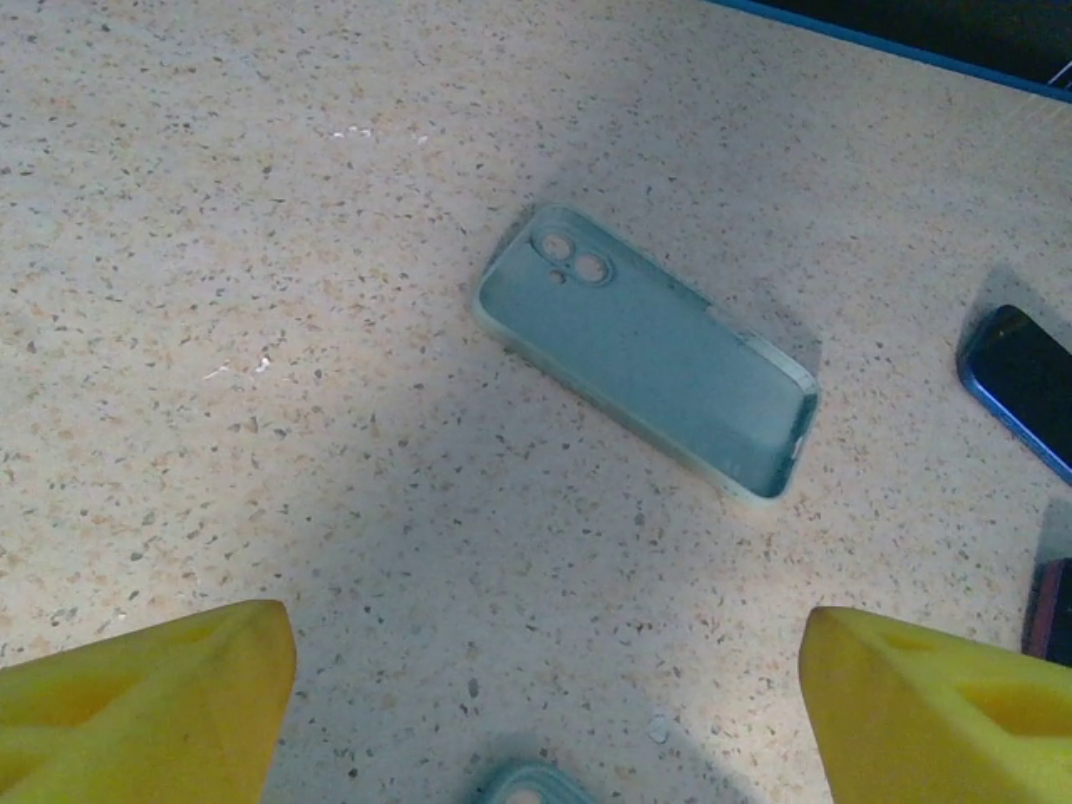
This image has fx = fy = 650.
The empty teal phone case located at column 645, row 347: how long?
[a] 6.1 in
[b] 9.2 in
[a]

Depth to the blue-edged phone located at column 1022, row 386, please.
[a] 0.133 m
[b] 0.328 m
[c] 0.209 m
[b]

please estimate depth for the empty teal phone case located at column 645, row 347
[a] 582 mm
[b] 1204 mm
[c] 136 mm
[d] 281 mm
[d]

